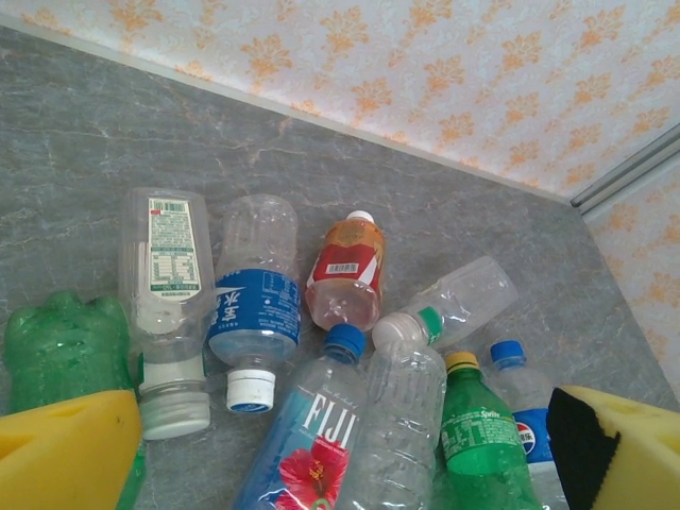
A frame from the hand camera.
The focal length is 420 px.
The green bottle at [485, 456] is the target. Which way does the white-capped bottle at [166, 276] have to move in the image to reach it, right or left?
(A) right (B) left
A
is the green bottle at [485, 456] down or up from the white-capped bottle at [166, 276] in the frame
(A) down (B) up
A
